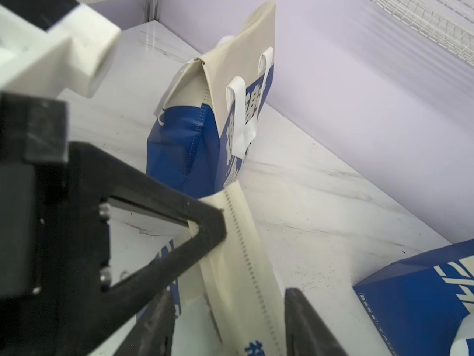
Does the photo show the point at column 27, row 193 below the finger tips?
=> no
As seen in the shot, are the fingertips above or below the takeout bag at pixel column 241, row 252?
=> below
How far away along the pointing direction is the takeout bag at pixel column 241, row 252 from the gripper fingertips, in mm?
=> 32 mm
